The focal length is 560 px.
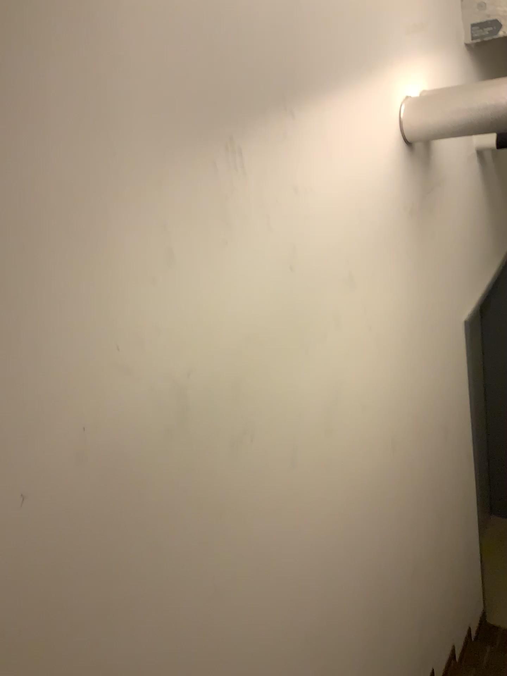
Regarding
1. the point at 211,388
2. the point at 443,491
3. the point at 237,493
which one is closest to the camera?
the point at 211,388

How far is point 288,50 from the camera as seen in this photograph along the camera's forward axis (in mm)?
1276

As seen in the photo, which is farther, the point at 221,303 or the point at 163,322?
the point at 221,303

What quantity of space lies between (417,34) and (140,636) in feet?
6.47

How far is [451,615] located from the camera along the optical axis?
2.82 m

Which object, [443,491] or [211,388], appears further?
[443,491]

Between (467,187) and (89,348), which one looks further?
(467,187)

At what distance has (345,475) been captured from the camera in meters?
1.68

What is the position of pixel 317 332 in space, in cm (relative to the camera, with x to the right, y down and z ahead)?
(17, 1, 147)

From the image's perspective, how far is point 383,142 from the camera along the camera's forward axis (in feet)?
5.75

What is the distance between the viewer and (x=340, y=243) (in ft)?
5.11

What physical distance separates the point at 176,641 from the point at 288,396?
0.58 meters

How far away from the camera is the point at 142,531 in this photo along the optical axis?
993mm

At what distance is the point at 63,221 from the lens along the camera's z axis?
2.69ft

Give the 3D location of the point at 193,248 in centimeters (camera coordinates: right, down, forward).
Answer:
(-11, -15, 106)

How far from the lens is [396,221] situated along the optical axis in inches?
74.0

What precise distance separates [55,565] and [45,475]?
14 centimetres

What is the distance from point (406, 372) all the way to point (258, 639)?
42.0 inches

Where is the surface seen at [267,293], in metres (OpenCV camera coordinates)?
(0.03, -0.09, 1.27)

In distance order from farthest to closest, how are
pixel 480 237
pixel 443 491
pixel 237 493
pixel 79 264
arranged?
pixel 480 237, pixel 443 491, pixel 237 493, pixel 79 264

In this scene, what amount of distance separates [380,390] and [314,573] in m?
0.61

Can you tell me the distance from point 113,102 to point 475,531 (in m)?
3.20

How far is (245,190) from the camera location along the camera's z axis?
3.87ft
